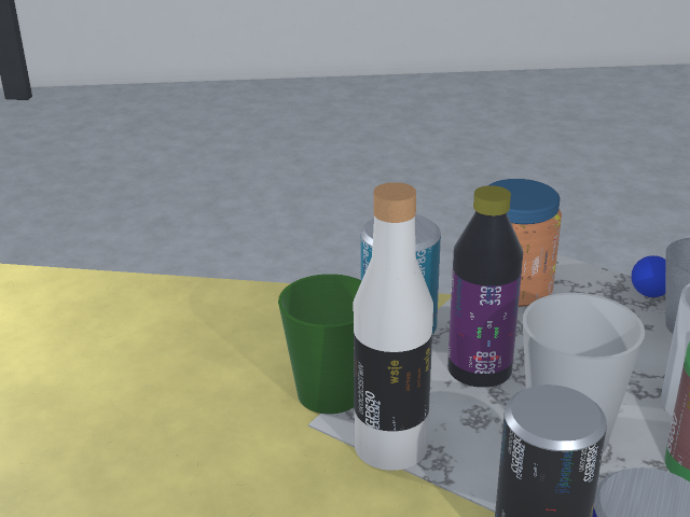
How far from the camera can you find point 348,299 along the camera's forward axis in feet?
2.68

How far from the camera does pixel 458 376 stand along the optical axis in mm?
838

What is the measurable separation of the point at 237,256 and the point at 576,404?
2.04 m

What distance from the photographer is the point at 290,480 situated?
0.73 m

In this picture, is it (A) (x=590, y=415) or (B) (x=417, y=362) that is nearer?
(A) (x=590, y=415)

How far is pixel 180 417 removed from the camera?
0.80 meters

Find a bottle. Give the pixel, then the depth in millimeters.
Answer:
(392, 339), 678 millimeters

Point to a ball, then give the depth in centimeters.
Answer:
(649, 276), 93.3 centimeters

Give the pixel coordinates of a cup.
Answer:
[318,344]

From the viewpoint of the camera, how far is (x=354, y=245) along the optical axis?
8.708 ft

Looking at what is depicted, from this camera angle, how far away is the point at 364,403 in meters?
0.72

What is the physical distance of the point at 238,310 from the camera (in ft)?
3.12

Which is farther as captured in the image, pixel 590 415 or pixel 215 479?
pixel 215 479

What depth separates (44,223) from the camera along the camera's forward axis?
279.5 cm

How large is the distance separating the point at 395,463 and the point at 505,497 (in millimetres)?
126

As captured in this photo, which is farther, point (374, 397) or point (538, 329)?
point (538, 329)

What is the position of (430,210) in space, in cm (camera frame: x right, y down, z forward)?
(26.0, -14.6, 283.6)

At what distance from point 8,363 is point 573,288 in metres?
0.57

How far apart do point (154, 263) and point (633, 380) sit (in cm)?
191.2

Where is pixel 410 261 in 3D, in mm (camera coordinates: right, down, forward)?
(47, 2, 667)
